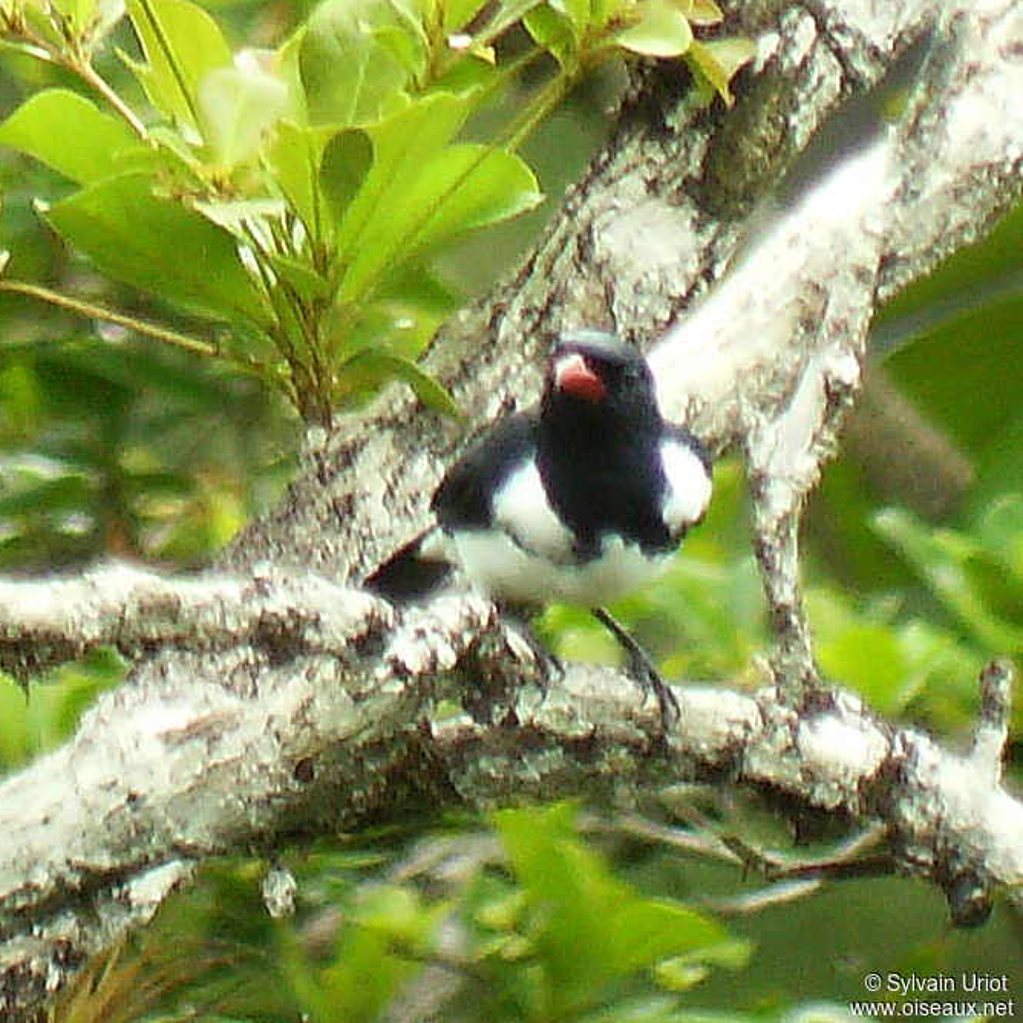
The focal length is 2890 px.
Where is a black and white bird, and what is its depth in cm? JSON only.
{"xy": [565, 496], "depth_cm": 64.4}
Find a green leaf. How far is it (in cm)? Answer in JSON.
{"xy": [158, 247], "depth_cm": 59.8}
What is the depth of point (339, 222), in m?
0.588
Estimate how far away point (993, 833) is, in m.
0.629
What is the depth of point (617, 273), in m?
0.677
